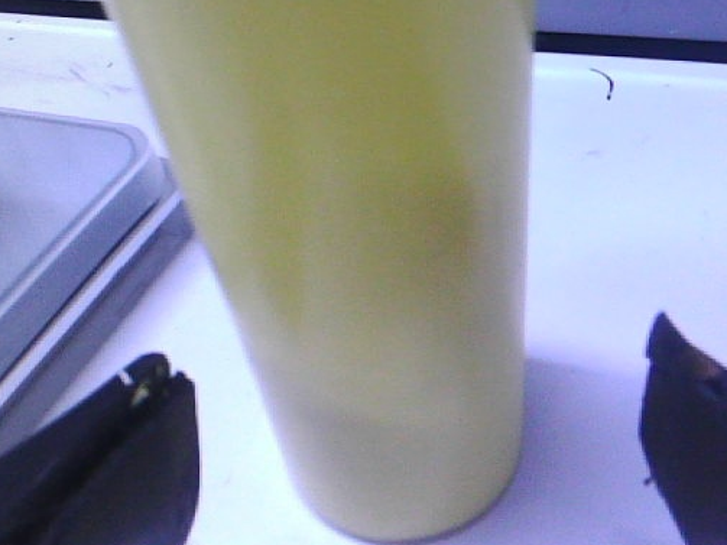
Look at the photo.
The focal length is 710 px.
Left/right direction to push the cup located at x=327, y=28 to the scale located at x=19, y=194: left.
Sliding the cup located at x=327, y=28 over to the scale located at x=19, y=194 would move it in the image in this vertical direction: down.
Distance to the camera of the scale located at x=19, y=194, compared with the cup located at x=327, y=28: farther.
